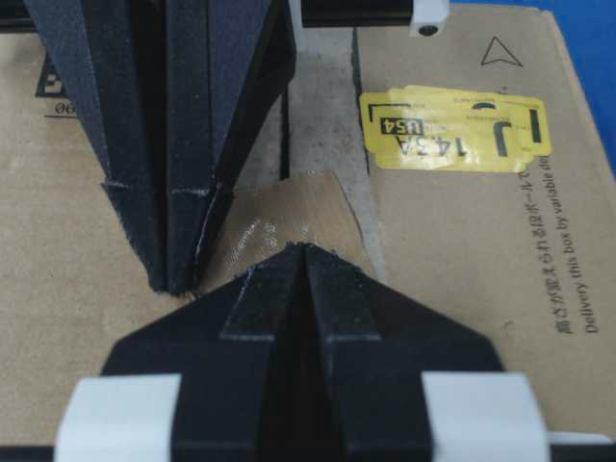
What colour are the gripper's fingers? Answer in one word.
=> Black
camera to the yellow sticker at pixel 452,130 distance pls
Answer in a sentence.
=> The camera is 20.1 cm from the yellow sticker at pixel 452,130.
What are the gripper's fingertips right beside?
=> They are right beside a shiny brown strip with a raised end.
Distance, the yellow sticker at pixel 452,130 to point 68,206? Tell me briefly.
=> My estimate is 12.1 cm.
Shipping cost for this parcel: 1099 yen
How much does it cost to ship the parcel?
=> 1099 yen
Need depth of the spot at pixel 288,216 from the camera. Tell me briefly.
=> The spot at pixel 288,216 sits about 17.5 cm away.
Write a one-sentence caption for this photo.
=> A robot gripper works over a cardboard delivery box with yellow labels and Japanese text.
